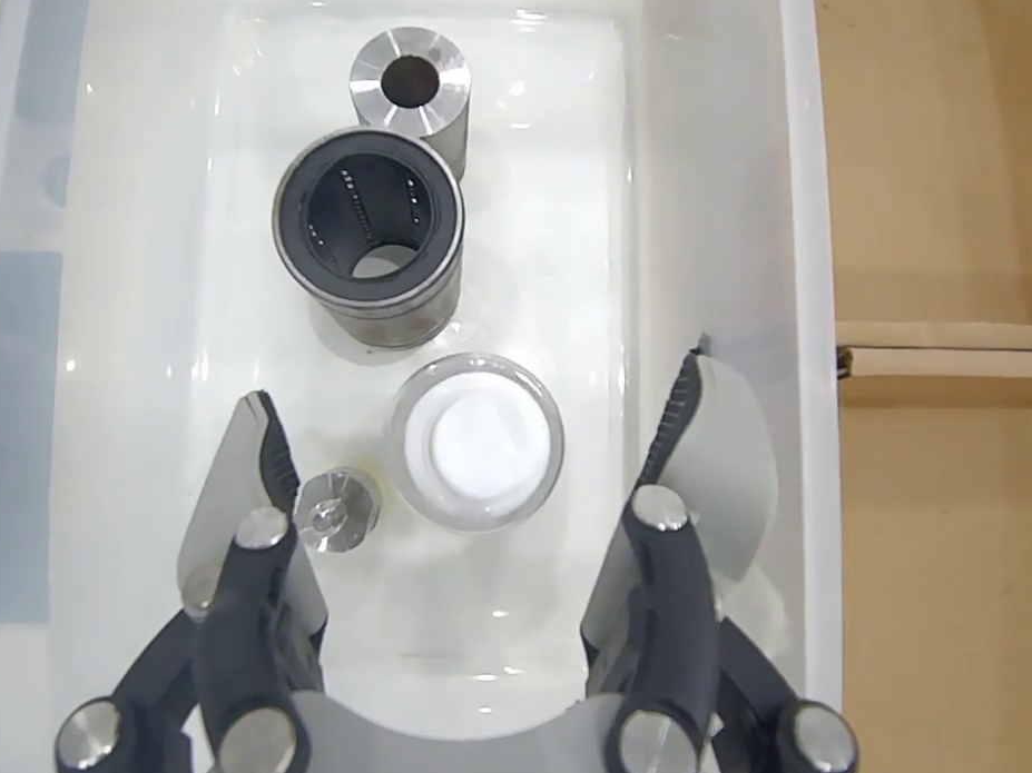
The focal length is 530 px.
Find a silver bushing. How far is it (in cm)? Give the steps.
Pixel: (410, 93)
Opposite edges: (359, 54), (468, 117)
Size in the image = √((468 - 359)² + (117 - 54)²) = 126 px
Actual size ≈ 4.0 cm
Depth = focal length · actual size / size in the image = 530 · 4.0 / 126 = 16.8 cm
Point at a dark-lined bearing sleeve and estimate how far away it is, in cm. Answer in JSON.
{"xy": [369, 237], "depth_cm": 19.8}
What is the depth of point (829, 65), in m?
0.223
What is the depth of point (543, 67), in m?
0.220
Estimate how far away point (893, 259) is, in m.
0.217
